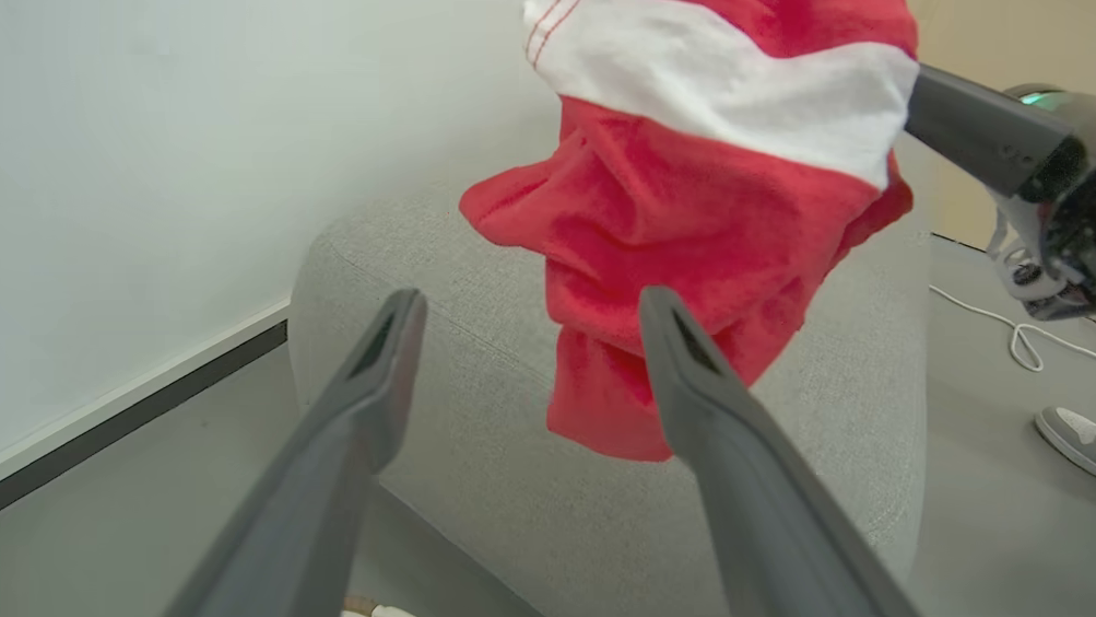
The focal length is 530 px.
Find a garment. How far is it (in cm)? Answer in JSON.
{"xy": [720, 45], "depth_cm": 15.8}
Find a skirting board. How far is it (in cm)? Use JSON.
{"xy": [152, 393], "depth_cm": 65.3}
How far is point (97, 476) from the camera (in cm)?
60.9
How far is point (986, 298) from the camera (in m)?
1.155
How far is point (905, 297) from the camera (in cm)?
51.6
